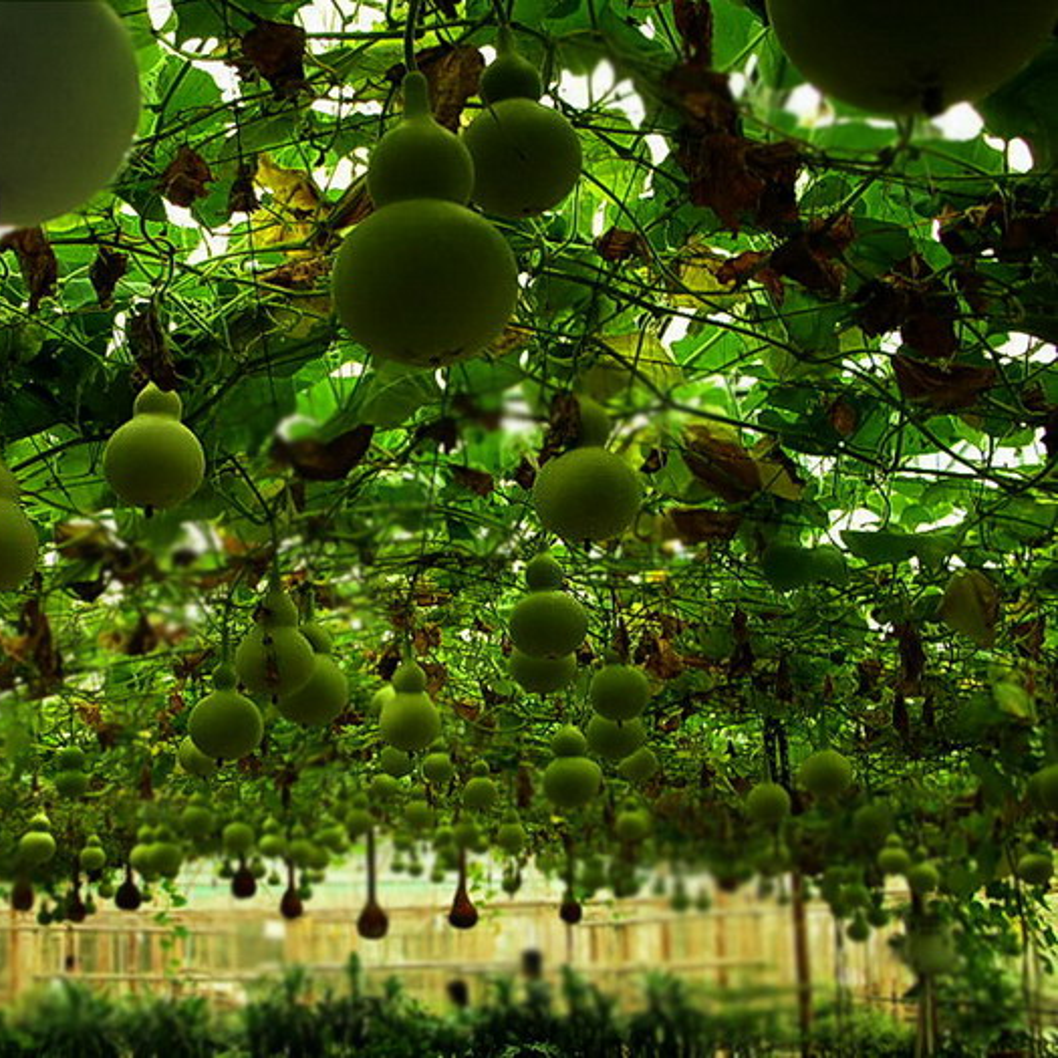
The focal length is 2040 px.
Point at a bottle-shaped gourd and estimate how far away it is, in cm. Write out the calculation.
Position in the image: (424, 250)
Opposite edges: (414, 73), (430, 365)
Size in the image = √((430 − 414)² + (365 − 73)²) = 292 px
Real size ≈ 32.0 cm
Depth = focal length × real size / size in the image = 2040 × 32.0 / 292 = 223.6 cm
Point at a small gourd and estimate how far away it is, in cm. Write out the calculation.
Position in the image: (520, 142)
Opposite edges: (502, 33), (533, 214)
Size in the image = √((533 − 502)² + (214 − 33)²) = 184 px
Real size ≈ 21.9 cm
Depth = focal length × real size / size in the image = 2040 × 21.9 / 184 = 242.8 cm
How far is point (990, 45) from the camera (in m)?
1.98
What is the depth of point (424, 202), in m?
2.26
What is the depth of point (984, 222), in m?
3.25
